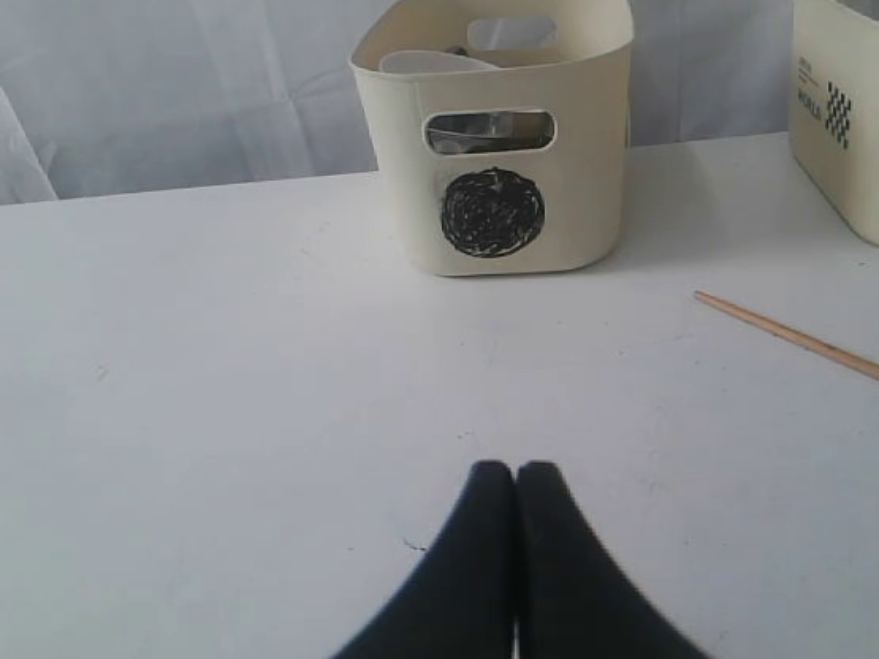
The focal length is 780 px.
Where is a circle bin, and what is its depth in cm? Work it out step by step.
Location: (529, 201)
Endpoints: (371, 134), (626, 123)
Apparent size = sqrt((626 - 371)^2 + (134 - 123)^2) = 255 px
Real size ≈ 15.7 cm
Depth = focal length * real size / apparent size = 780 * 15.7 / 255 = 48.0 cm
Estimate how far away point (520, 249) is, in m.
0.510
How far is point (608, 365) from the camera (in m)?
0.435
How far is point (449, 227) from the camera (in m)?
0.502
